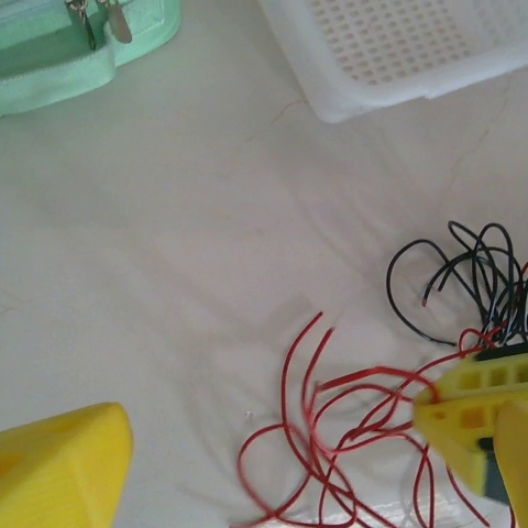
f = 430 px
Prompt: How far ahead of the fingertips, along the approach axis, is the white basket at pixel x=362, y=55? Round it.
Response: 35 centimetres

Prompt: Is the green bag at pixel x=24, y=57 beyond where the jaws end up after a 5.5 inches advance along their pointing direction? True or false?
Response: true

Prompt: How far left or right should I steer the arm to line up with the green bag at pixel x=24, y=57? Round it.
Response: left: 17 centimetres

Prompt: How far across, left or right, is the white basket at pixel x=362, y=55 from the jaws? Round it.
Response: right: 5 centimetres

